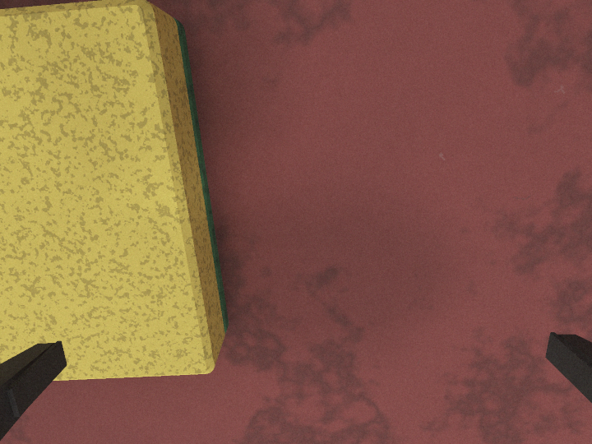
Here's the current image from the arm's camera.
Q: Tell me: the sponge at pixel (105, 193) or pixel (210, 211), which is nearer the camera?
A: The sponge at pixel (105, 193)
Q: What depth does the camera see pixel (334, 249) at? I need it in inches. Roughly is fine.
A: About 5 in
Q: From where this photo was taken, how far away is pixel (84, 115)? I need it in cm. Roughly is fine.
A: About 9 cm
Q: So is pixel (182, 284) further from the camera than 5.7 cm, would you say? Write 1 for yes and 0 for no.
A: 1
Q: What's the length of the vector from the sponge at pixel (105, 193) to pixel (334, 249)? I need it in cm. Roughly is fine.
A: About 7 cm
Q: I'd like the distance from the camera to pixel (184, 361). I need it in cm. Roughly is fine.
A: About 11 cm
